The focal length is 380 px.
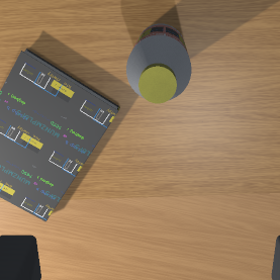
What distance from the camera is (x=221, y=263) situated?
1.889 ft

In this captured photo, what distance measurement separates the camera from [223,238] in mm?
558

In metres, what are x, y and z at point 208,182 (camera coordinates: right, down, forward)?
(0.095, 0.059, 0.524)

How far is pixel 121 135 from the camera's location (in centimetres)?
50.6

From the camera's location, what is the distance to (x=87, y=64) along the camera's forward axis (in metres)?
0.472

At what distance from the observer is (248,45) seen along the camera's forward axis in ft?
1.475

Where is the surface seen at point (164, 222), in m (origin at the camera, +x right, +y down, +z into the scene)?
(0.035, 0.120, 0.554)

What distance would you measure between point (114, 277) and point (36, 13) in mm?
400

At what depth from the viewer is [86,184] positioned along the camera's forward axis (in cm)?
53.8

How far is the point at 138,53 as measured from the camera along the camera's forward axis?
1.085ft

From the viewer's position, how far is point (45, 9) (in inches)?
17.71

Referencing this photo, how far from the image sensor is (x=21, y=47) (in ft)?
1.540

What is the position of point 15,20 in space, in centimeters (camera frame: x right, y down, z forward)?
(-14.8, -14.2, 45.7)
